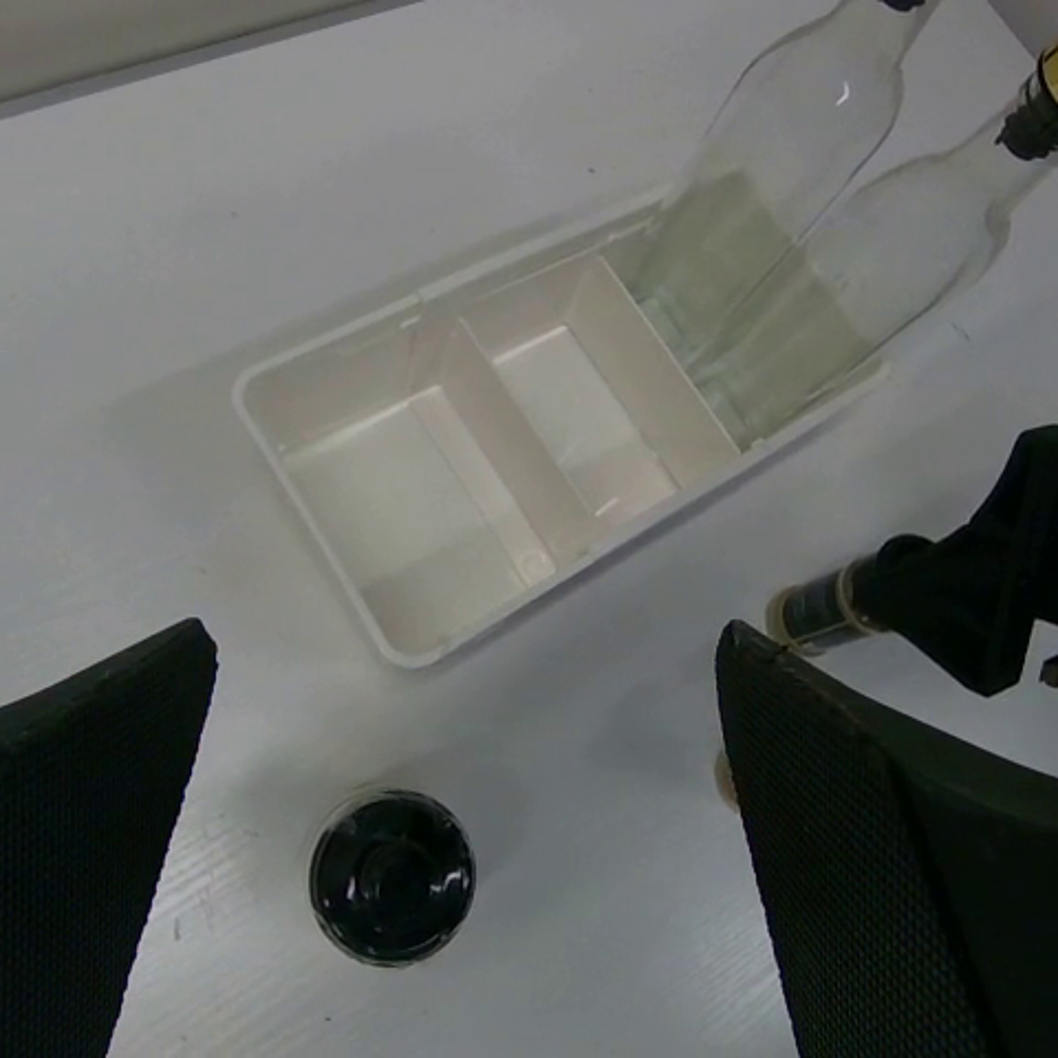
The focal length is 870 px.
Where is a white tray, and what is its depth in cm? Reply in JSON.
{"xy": [490, 430], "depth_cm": 44.4}
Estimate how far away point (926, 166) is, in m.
0.316
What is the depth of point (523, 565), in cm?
45.2
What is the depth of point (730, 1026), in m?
0.408
